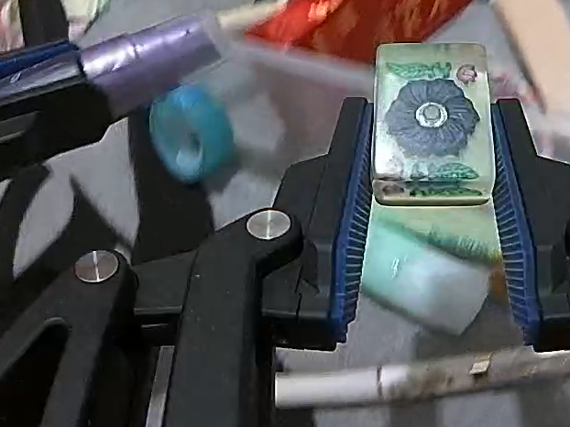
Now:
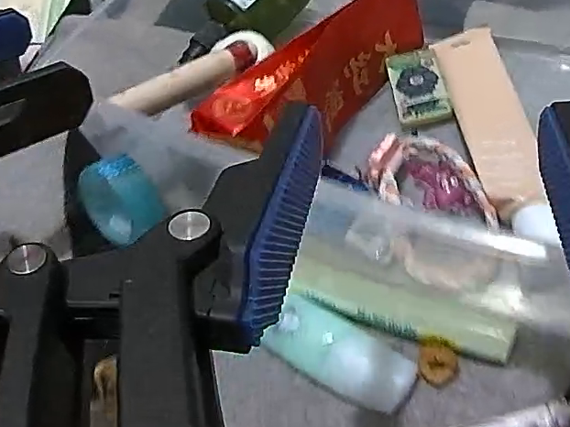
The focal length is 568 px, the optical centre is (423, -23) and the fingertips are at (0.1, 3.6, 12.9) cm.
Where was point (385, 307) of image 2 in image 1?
[458, 226]
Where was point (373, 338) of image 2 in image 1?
[445, 258]
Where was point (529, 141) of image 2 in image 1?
out of view
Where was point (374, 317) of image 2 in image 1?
[447, 237]
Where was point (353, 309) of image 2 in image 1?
[426, 229]
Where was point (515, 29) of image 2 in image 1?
out of view
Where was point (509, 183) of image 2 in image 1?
out of view
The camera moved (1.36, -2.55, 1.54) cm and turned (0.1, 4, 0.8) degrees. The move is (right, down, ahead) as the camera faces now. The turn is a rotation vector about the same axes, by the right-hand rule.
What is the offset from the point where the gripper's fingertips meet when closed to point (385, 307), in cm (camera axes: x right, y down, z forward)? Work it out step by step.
Same point in image 1: (458, 226)
Lens distortion: too large to triangulate
Depth by eye ~ 17.3 cm
Right of the camera ~ -1.3 cm
Down from the camera ~ 11.5 cm
Offset = (right, down, depth) - fingertips = (-1.3, 11.5, 17.3) - (0.1, 3.6, 12.9) = (-1.4, 7.9, 4.4) cm
Between the fingers? no
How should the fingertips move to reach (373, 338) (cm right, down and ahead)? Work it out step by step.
Same point in image 1: (445, 258)
Lens distortion: too large to triangulate
Depth by eye ~ 16.7 cm
Right of the camera ~ -1.7 cm
Down from the camera ~ 12.5 cm
Offset = (right, down, depth) - fingertips = (-1.7, 12.5, 16.7) - (0.1, 3.6, 12.9) = (-1.8, 8.9, 3.8) cm
Between the fingers? no
